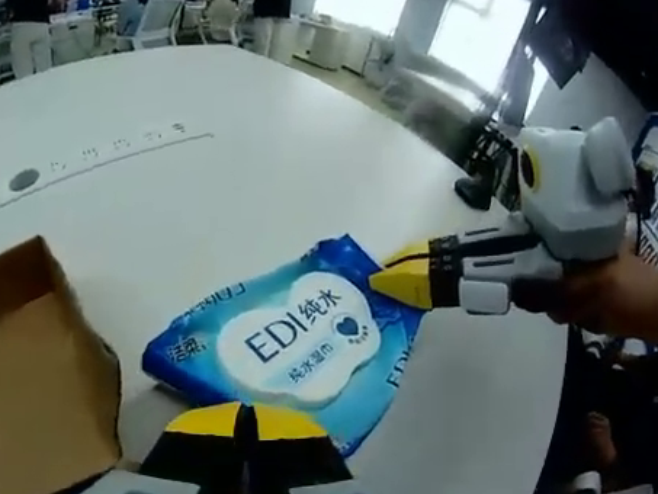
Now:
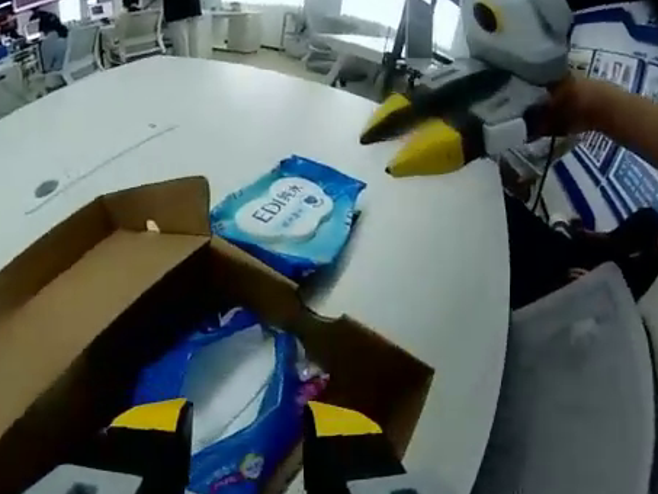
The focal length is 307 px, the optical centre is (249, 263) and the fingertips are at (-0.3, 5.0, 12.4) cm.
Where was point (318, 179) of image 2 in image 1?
[366, 284]
